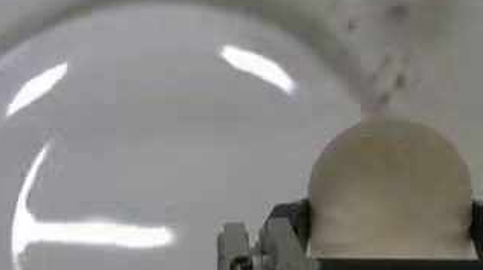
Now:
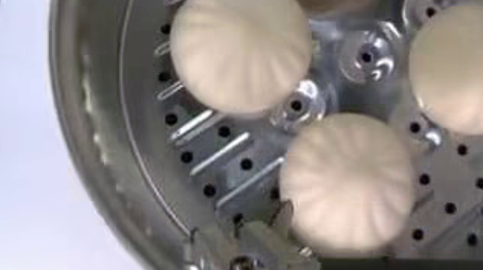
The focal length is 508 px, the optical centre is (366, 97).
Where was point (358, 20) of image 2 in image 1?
out of view
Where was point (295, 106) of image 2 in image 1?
out of view
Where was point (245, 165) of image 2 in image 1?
out of view
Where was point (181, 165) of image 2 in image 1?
out of view
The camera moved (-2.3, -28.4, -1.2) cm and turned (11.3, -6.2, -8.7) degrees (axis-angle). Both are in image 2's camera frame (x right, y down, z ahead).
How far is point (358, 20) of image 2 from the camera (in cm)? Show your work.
In image 1: out of view, so can't triangulate
Depth by eye ~ 30.2 cm
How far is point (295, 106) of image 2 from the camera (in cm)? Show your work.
In image 1: out of view, so can't triangulate
Depth by eye ~ 29.6 cm
